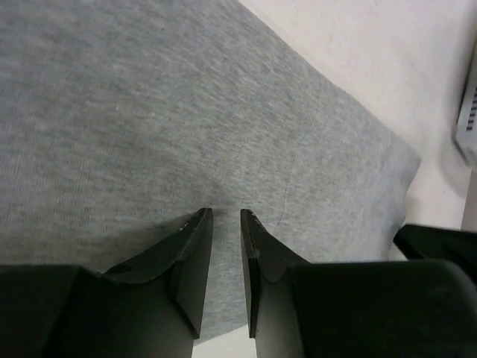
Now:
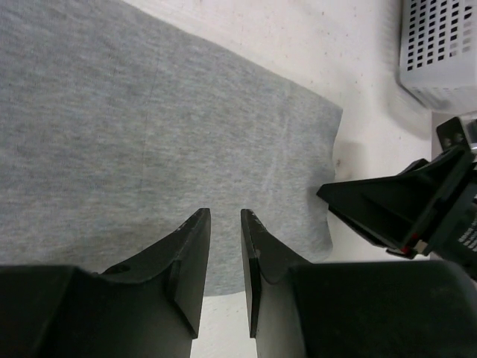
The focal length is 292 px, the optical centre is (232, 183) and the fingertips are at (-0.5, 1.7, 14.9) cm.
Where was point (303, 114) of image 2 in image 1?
[396, 162]
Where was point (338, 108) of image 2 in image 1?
[419, 157]
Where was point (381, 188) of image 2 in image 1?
[456, 239]
